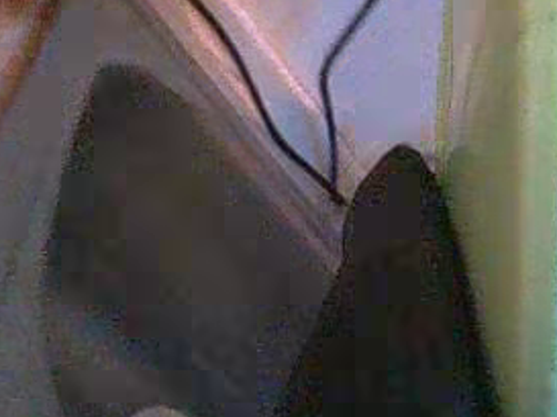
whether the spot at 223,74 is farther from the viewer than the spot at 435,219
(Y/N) Y.
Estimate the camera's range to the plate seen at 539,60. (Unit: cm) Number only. 6.2
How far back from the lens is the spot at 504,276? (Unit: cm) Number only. 6.4
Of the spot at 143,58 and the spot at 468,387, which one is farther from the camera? spot at 143,58
